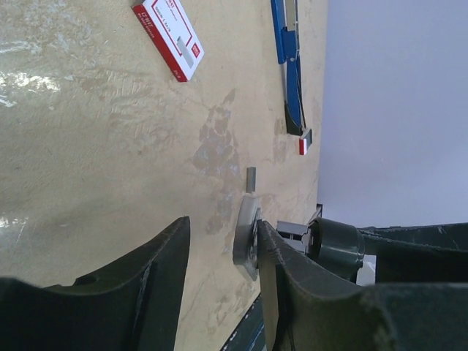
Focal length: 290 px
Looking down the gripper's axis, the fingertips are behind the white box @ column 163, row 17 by 0.149 m.
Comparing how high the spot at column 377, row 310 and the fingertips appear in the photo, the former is lower.
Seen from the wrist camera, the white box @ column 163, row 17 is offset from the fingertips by 0.047 m to the left.
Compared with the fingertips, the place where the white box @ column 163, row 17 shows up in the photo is higher.
